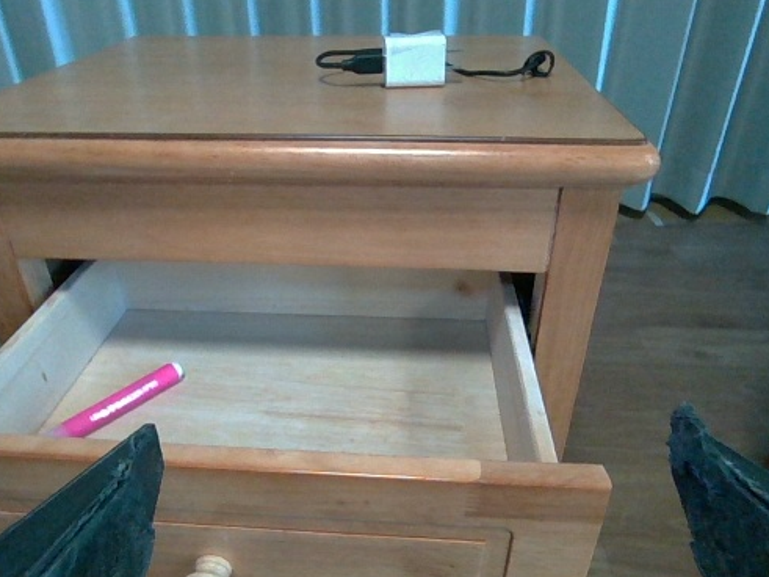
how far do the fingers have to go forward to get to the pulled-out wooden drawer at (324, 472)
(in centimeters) 12.3cm more.
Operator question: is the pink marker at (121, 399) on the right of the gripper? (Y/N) N
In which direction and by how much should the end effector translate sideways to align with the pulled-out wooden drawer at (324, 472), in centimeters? 2.2cm left to line up with the pulled-out wooden drawer at (324, 472).
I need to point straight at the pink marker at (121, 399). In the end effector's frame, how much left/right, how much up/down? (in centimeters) Aligning the claw with the pink marker at (121, 399) in the gripper frame takes 18.2cm left and 22.5cm down.
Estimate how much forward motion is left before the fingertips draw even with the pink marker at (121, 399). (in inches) 11.3in in the pointing direction.
